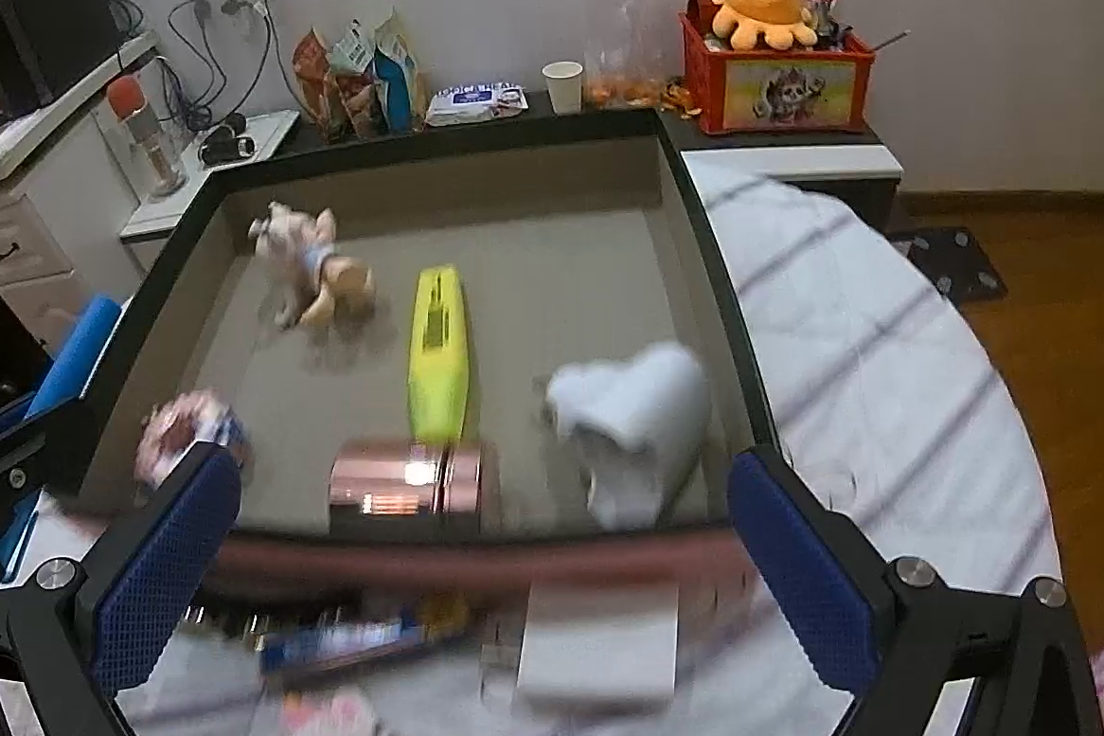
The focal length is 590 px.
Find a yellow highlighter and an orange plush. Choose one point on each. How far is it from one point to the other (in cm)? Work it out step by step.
Yellow highlighter: pixel (440, 338), depth ≈ 26.4 cm
Orange plush: pixel (761, 0), depth ≈ 81.2 cm
Difference across the image ≈ 69.9 cm
Depth difference = 81.2 − 26.4 = 54.8 cm
Distance = √(difference across the image² + depth difference²) = √(69.9² + 54.8²) = 88.8 cm
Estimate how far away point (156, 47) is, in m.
1.135
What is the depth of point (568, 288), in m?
0.296
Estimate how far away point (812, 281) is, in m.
0.267
